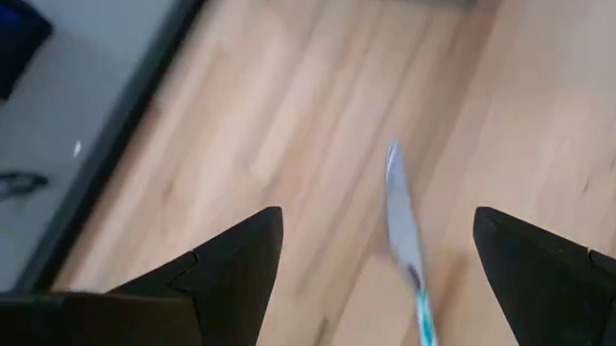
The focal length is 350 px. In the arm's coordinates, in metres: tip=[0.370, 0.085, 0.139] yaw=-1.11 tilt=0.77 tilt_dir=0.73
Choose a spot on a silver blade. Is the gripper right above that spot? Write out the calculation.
Silver blade: pixel (403, 233)
Spot straight below the gripper: (417, 268)
Gap right in the image: about -0.007 m
Gap up in the image: about 0.024 m
Image right, in the arm's axes = (cos(yaw), sin(yaw)) = (cos(-1.11), sin(-1.11)) = (0.445, -0.896)
Image up, in the arm's axes = (-sin(yaw), cos(yaw)) = (0.896, 0.445)
Move = gap right * image right + gap up * image up = -0.007 * (0.445, -0.896) + 0.024 * (0.896, 0.445) = (0.018, 0.017) m
Goal = tip + move = (0.370, 0.085) + (0.018, 0.017) = (0.388, 0.102) m
Length of the move = sqrt(0.018^2 + 0.017^2) = 0.025 m
Lined up (within 0.02 m)? 0.025 >= 0.02, so no
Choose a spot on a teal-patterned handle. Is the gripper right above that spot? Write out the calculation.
Teal-patterned handle: pixel (427, 330)
Spot straight below the gripper: (417, 268)
Gap right in the image: about 0.004 m
Gap up in the image: about -0.038 m
Image right, in the arm's axes = (cos(yaw), sin(yaw)) = (cos(-1.11), sin(-1.11)) = (0.445, -0.896)
Image up, in the arm's axes = (-sin(yaw), cos(yaw)) = (0.896, 0.445)
Move = gap right * image right + gap up * image up = 0.004 * (0.445, -0.896) + (-0.038) * (0.896, 0.445) = (-0.032, -0.020) m
Goal = tip + move = (0.370, 0.085) + (-0.032, -0.020) = (0.338, 0.065) m
Length of the move = sqrt((-0.032)^2 + (-0.020)^2) = 0.038 m
Lined up (within 0.02 m)? 0.038 >= 0.02, so no
